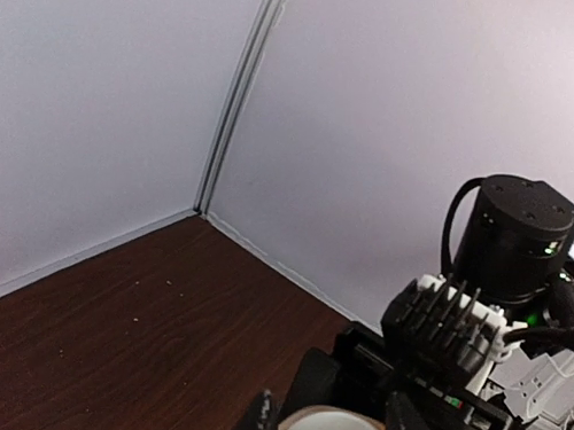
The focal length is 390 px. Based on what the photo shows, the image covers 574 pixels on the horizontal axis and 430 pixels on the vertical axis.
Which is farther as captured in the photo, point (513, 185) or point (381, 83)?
point (381, 83)

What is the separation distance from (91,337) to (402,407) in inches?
21.88

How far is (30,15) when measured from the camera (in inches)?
14.44

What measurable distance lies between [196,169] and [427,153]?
503 mm

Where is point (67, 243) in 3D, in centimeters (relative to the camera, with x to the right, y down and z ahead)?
(-39.4, 5.1, 61.7)

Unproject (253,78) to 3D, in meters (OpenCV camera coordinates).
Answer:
(-0.077, -0.296, 0.807)

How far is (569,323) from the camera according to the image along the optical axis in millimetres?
192

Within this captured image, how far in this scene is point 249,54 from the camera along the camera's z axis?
775mm

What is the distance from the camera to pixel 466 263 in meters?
0.195

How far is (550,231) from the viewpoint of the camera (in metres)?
0.158

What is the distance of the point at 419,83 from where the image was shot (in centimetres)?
64.3

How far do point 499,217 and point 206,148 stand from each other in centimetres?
75.9

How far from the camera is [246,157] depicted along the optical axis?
0.869 meters

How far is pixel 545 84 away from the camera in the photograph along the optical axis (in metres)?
0.528

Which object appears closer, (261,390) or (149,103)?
(261,390)

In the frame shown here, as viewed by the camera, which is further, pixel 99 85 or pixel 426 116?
pixel 426 116

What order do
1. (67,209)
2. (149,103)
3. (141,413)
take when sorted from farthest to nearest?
(149,103) > (67,209) > (141,413)

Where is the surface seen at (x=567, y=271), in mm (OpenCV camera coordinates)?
(214, 44, 240)

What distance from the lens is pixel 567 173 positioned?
0.545 m

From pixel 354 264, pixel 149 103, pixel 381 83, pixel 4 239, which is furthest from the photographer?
pixel 354 264

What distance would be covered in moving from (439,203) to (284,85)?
0.396 m

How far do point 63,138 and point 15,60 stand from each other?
0.153 meters

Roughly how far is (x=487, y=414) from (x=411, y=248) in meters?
0.604
